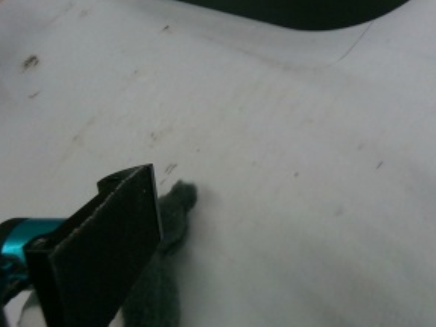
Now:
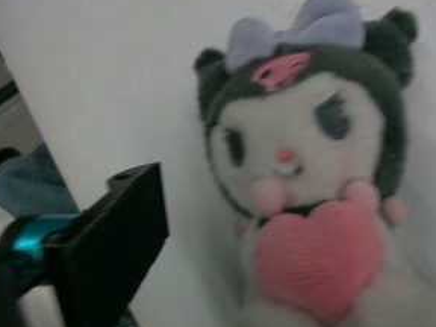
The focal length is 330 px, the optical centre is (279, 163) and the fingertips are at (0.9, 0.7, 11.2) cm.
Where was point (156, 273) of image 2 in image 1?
out of view
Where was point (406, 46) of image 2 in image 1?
[183, 215]
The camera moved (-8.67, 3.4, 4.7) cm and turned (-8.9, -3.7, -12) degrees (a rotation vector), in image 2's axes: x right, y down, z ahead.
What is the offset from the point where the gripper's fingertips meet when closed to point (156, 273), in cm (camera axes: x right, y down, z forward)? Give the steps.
Same point in image 1: out of view, so can't triangulate
Depth: about 13.4 cm
Right of the camera = (x - centre x) * depth / focal length = (156 - 279) * 13.4 / 330 = -5.0 cm
Down from the camera = (y - centre y) * depth / focal length = (273 - 163) * 13.4 / 330 = 4.5 cm
Offset = (right, down, depth) - fingertips = (-5.0, 4.5, 13.4) - (0.9, 0.7, 11.2) = (-5.9, 3.8, 2.2) cm
Would closing now pinch that exact spot? no
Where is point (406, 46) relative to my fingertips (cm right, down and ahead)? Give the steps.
Same point in image 1: (183, 215)
Lens distortion: small
Corrected for the turn = (183, 215) rotated by (8.9, 3.7, 12) degrees = (203, 145)
Parallax in x = 203 - 406 = -203 px
Pixels from centre = 203 - 279 = -76 px
Depth = (focal length * move right - pixels from centre * move ahead) / parallax = (330 * (-8.67) - (-76) * 4.7) / (-203) = (-2861.1 - (-357.2)) / (-203) = -2503.9 / (-203) = 12.3 cm
Right of the camera = (x - centre x) * depth / focal length = (406 - 279) * 12.3 / 330 = 4.7 cm
Down from the camera = (y - centre y) * depth / focal length = (46 - 163) * 12.3 / 330 = -4.4 cm
Offset = (right, down, depth) - fingertips = (4.7, -4.4, 12.3) - (0.9, 0.7, 11.2) = (3.8, -5.1, 1.1) cm
Would closing now pinch that exact spot? no
